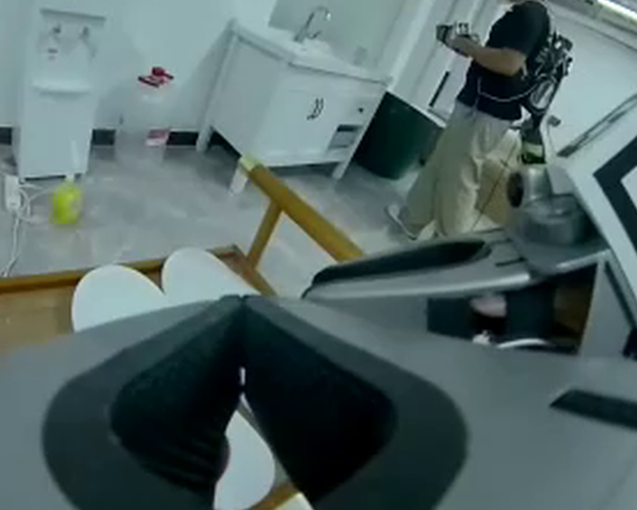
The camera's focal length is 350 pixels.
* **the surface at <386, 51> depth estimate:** 9.1ft.
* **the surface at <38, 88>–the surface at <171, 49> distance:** 2.4ft.
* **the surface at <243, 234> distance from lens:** 5.3ft.
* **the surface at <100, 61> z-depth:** 3.2ft.
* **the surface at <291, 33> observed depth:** 6.2ft.
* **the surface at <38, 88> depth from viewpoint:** 2.9ft.
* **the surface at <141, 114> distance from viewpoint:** 4.4ft.
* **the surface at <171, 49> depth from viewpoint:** 4.5ft.
